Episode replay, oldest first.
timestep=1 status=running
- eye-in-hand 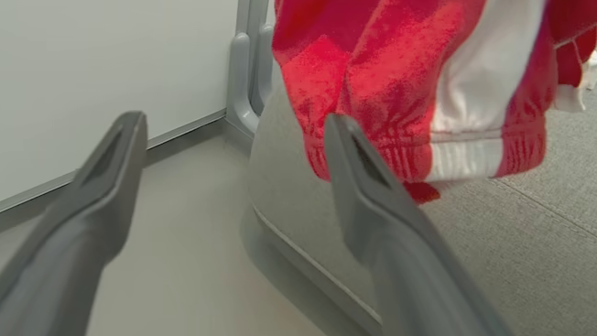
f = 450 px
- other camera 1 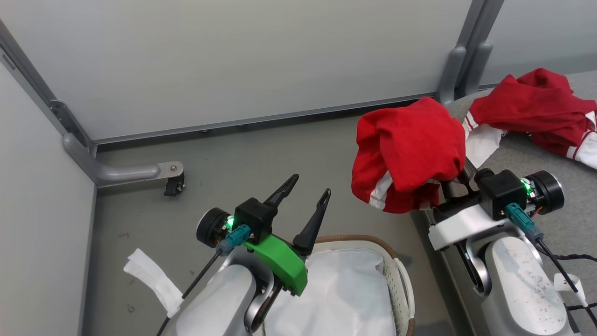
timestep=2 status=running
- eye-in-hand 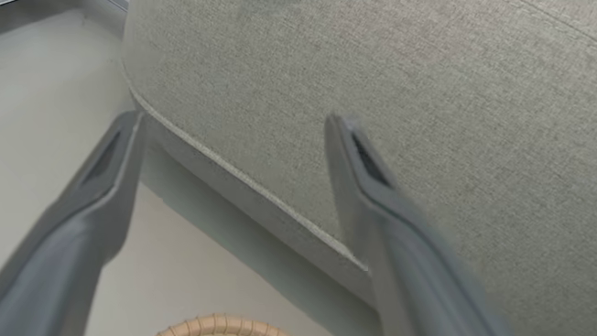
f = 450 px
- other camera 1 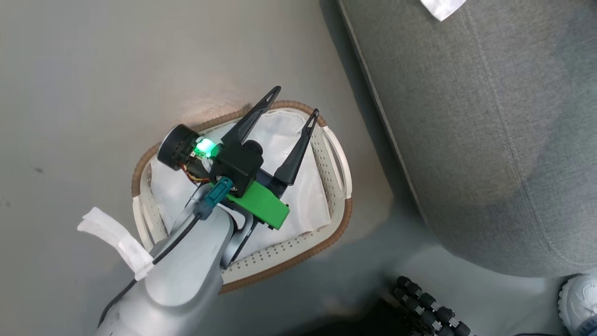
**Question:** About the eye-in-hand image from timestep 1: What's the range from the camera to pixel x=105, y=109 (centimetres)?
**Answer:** 64.5cm

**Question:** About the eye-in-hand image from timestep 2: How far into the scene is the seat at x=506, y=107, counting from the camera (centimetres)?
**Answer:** 25.9cm

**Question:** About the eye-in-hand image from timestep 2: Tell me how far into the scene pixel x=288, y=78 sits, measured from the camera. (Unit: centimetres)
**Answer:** 29.5cm

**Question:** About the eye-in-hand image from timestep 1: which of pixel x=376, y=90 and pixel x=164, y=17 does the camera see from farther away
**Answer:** pixel x=164, y=17

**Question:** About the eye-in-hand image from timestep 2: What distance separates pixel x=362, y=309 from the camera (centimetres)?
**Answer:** 46.7cm

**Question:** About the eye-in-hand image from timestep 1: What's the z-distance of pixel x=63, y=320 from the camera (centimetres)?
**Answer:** 6.2cm

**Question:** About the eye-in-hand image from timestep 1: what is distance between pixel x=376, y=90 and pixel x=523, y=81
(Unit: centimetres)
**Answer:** 4.3cm

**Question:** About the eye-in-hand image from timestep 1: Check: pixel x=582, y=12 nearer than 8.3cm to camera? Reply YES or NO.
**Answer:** NO

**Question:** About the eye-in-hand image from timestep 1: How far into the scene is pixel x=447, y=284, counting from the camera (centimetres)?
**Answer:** 7.2cm

